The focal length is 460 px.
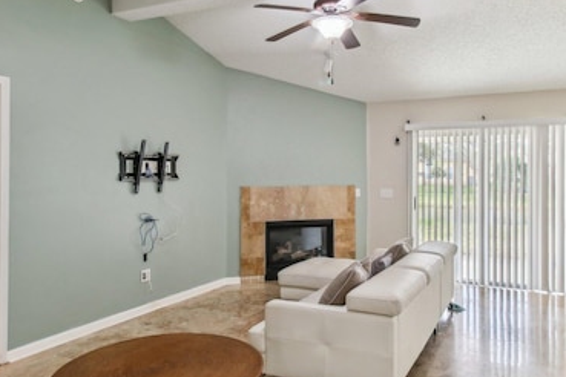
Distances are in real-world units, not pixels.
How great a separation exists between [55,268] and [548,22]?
4248mm

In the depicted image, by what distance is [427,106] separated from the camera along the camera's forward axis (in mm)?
5963

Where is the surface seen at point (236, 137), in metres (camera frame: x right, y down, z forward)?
(-0.55, -0.62, 5.49)

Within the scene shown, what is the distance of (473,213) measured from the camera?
5617 mm

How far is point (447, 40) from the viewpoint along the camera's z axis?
3991 millimetres

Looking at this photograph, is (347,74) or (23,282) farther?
(347,74)

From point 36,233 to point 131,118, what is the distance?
1.30m

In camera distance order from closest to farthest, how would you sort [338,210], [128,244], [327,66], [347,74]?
[327,66], [128,244], [347,74], [338,210]

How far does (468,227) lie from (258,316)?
2.95 m

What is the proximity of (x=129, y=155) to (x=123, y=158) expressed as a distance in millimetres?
69

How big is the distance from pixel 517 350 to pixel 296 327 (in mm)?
1910

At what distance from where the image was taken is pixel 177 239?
15.6ft

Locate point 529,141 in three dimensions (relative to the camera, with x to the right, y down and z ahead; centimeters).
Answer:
(287, -55, 530)

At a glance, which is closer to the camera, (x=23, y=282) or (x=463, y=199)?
(x=23, y=282)

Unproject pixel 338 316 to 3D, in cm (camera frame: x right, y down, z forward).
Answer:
(31, 71, 258)

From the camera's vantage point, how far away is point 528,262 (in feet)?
17.6

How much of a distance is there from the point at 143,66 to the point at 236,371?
10.3ft

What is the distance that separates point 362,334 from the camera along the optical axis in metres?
2.51

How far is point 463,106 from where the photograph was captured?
574 centimetres

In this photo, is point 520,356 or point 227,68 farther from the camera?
point 227,68

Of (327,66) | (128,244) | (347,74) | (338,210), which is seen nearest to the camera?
(327,66)

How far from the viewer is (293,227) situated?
19.3 feet

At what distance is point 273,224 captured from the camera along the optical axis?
5.74 meters
